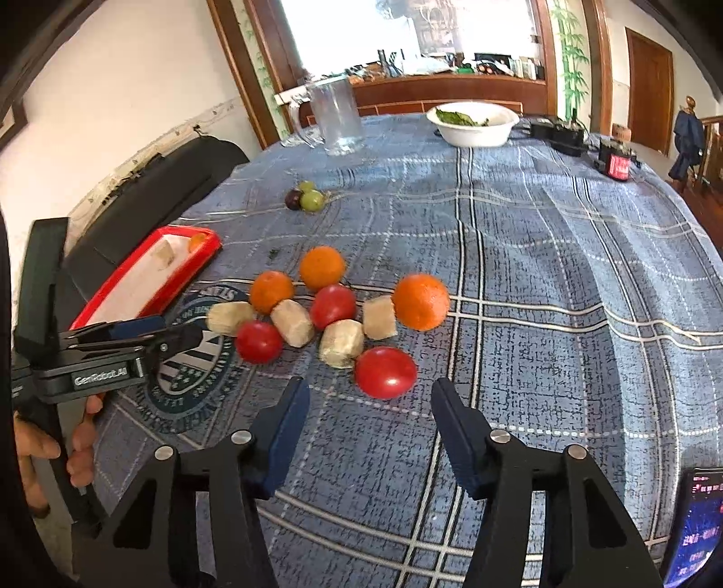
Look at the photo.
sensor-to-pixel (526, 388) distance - 13.8 cm
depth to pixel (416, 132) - 46.4 cm
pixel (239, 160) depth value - 119.3 cm
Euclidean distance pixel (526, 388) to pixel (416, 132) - 51.5 cm
